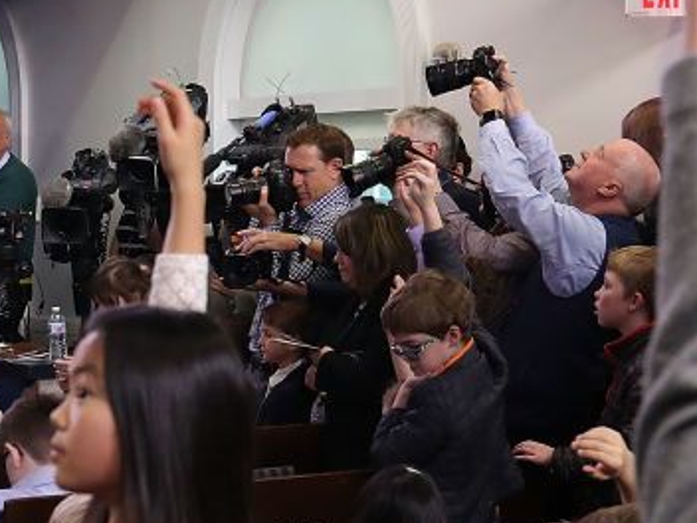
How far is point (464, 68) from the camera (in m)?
5.035
